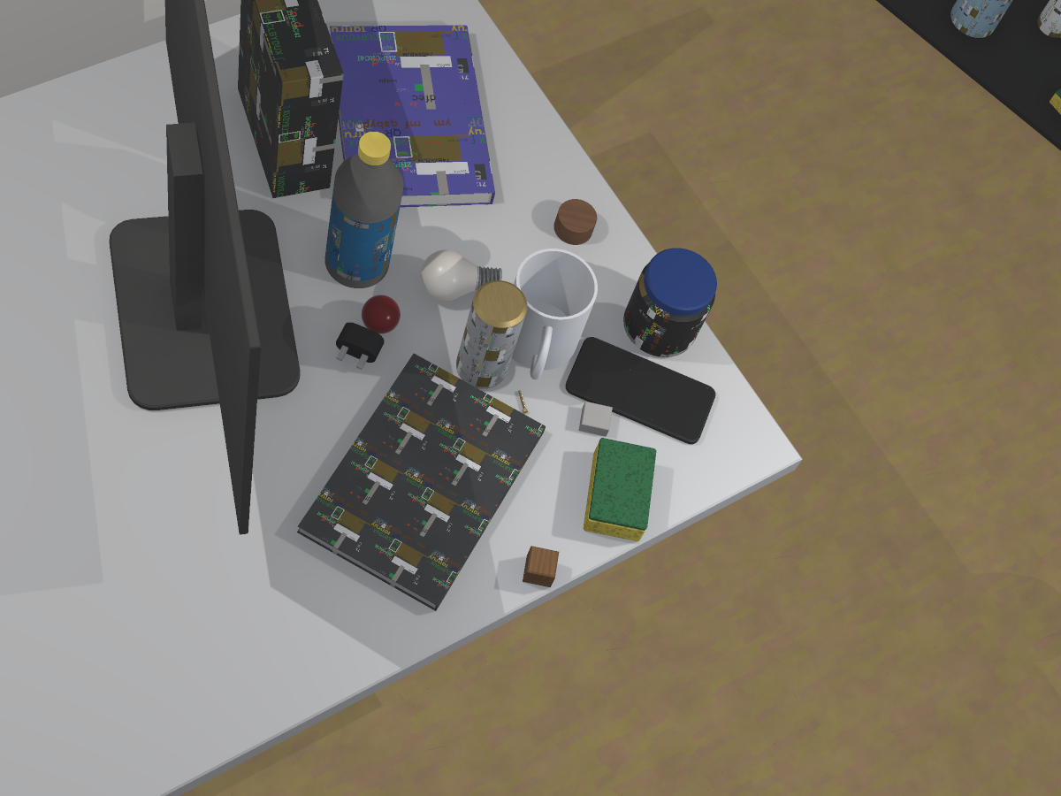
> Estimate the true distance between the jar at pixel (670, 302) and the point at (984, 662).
Approximately 1.21 m
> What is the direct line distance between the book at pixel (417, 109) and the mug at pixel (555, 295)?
Approximately 0.27 m
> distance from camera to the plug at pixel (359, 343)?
Approximately 1.74 m
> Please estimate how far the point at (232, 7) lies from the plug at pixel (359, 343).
Approximately 0.52 m
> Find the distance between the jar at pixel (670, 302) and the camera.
Approximately 1.74 m
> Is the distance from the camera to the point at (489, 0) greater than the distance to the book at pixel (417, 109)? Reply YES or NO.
YES
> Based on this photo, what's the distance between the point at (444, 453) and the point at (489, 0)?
Approximately 1.61 m
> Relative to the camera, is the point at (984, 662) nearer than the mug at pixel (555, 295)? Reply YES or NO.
NO
